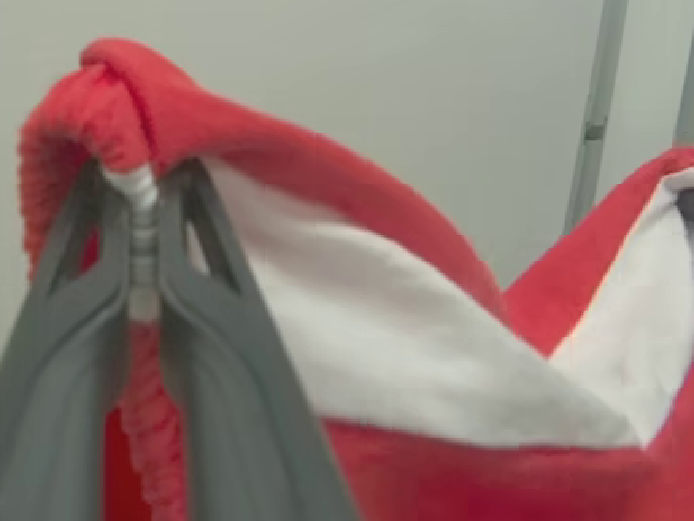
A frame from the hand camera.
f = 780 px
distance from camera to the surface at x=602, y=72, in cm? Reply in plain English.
Somewhere near 123.1 cm.
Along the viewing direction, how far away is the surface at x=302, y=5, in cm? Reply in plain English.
Maybe 73.5 cm.
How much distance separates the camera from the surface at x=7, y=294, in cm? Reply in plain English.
The depth is 59.6 cm.
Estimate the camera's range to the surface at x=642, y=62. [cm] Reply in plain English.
121.8 cm from the camera.
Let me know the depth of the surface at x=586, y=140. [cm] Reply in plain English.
127.3 cm from the camera.
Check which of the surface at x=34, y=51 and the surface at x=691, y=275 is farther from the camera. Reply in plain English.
The surface at x=34, y=51 lies farther out.
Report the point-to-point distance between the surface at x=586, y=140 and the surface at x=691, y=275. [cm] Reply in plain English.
approx 105.6 cm
